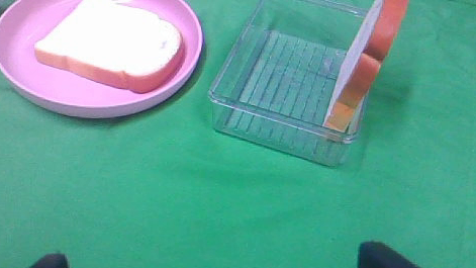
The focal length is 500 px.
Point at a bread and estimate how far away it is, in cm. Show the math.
Position in the image: (113, 43)
Endpoints: (58, 24), (178, 65)
Span in the image = √((178 - 58)² + (65 - 24)²) = 127 px
Physical span ≈ 13.1 cm
Distance from the camera = focal length × physical span / span in the image = 500 × 13.1 / 127 = 51.6 cm
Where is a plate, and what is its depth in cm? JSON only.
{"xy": [60, 91], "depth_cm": 48.7}
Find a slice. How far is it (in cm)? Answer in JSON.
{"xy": [370, 48], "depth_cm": 39.8}
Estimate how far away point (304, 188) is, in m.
0.433
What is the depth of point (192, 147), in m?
0.456
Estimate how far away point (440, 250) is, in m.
0.401
